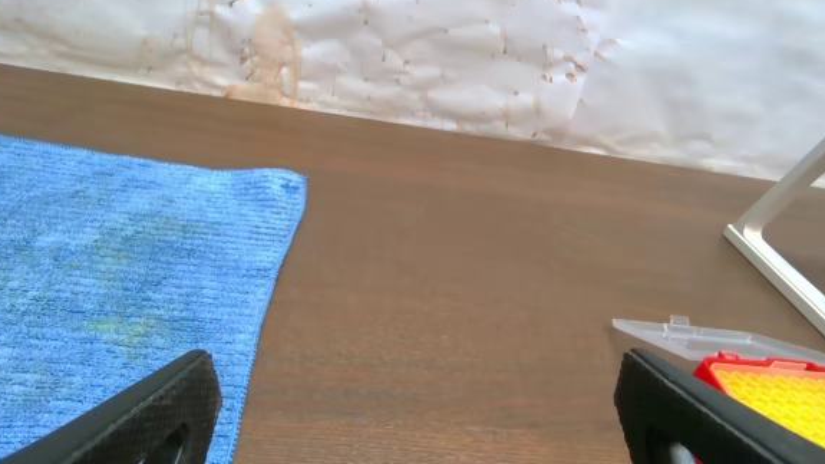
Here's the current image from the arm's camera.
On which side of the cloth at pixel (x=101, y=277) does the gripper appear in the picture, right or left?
right
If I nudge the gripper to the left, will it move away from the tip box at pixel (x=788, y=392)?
yes
